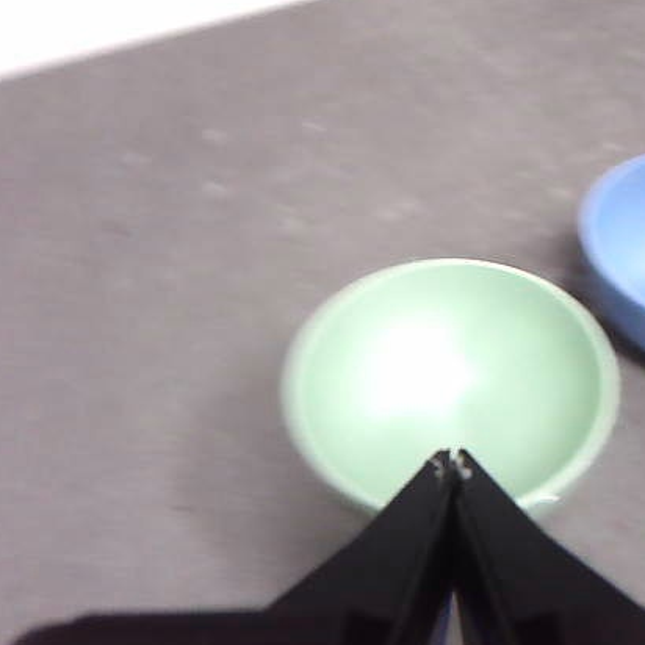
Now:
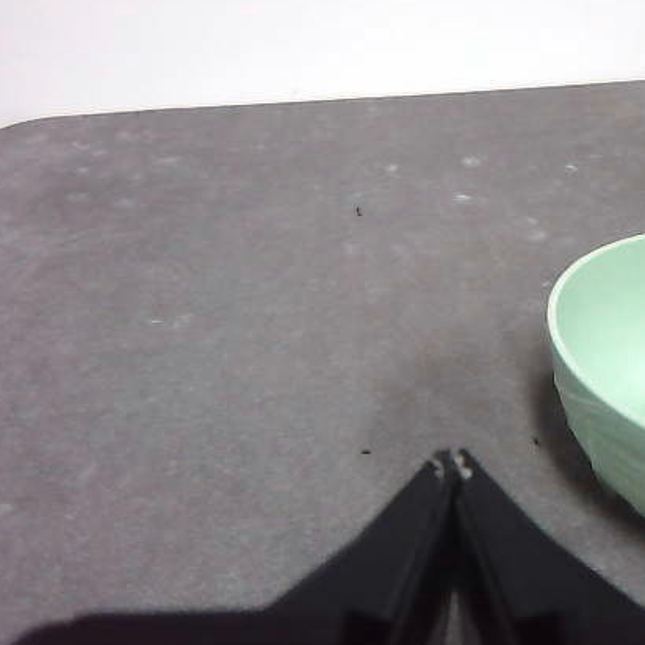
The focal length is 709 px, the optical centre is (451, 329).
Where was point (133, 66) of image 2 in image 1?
out of view
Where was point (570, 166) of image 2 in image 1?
[315, 129]
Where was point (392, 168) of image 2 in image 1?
[140, 162]
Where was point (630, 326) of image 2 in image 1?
[363, 357]
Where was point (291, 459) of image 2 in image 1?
[110, 534]
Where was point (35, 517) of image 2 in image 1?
out of view
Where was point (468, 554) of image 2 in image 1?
on the gripper
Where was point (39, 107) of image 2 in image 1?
out of view
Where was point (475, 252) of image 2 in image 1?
[237, 262]
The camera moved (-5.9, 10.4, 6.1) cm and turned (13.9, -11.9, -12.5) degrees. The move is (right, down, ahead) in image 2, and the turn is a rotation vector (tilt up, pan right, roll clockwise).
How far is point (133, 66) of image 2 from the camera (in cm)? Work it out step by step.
Match in image 1: out of view, so can't triangulate
Depth ~ 69.9 cm
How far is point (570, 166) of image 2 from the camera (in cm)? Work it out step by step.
Match in image 1: (315, 129)
Lens distortion: small
With the camera's turn undone = (315, 129) rotated by (-13.9, 11.9, 12.5) degrees = (492, 299)
Shift in y = 299 - 166 = 133 px
Pixels from centre = 299 - 329 = -30 px
Depth = (focal length * move down - pixels from centre * move ahead) / shift = (709 * 10.4 - (-30) * 6.1) / 133 = (7373.6 - (-183)) / 133 = 7556.6 / 133 = 56.8 cm
